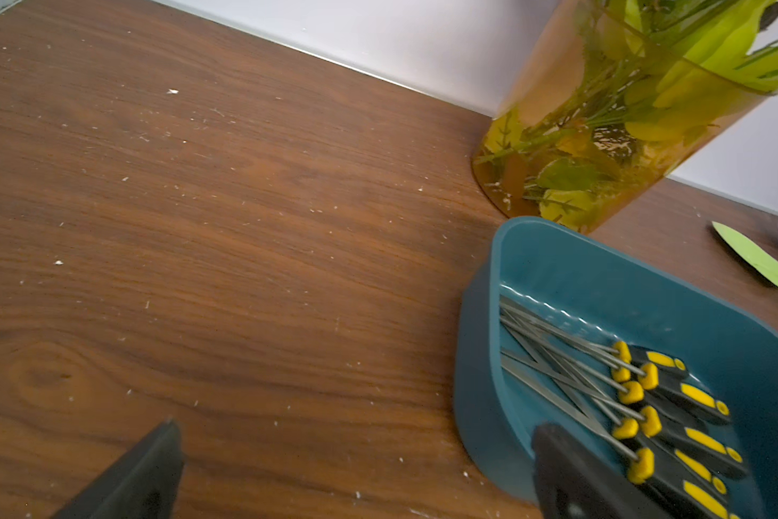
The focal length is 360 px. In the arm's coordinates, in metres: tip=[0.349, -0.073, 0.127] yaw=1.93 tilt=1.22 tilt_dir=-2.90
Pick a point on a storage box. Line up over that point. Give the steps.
Storage box: at (477, 379)
Spot straight below the gripper: (284, 493)
Gap right in the image ~ 0.086 m
Gap up in the image ~ 0.042 m
Image right, in the arm's axes = (cos(yaw), sin(yaw)) = (cos(1.93), sin(1.93)) = (-0.352, 0.936)
Image up, in the arm's axes = (-sin(yaw), cos(yaw)) = (-0.936, -0.352)
Move = gap right * image right + gap up * image up = 0.086 * (-0.352, 0.936) + 0.042 * (-0.936, -0.352) = (-0.070, 0.066) m
New position = tip + move = (0.349, -0.073) + (-0.070, 0.066) = (0.279, -0.007) m
Distance to move = sqrt((-0.070)**2 + 0.066**2) = 0.096 m
Lined up before the move (within 0.02 m)? 0.096 >= 0.02, so no
